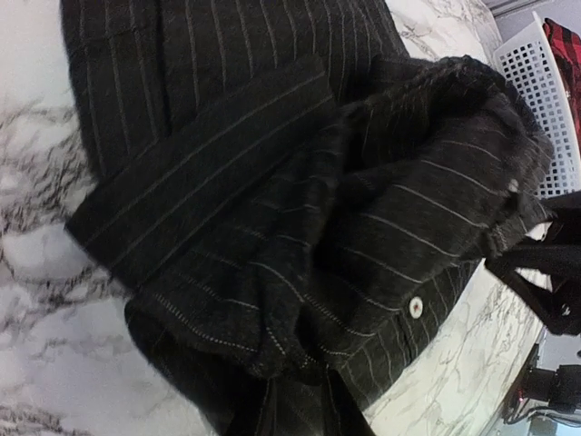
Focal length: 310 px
[request] Would panning the wrist camera slightly left bring the white button @ column 416, row 304 nearer the image centre?
[reply] no
[request] Counting everything to the gripper's right as seen by the camera, is the white button @ column 416, row 304 one of the things counted?
[reply] yes
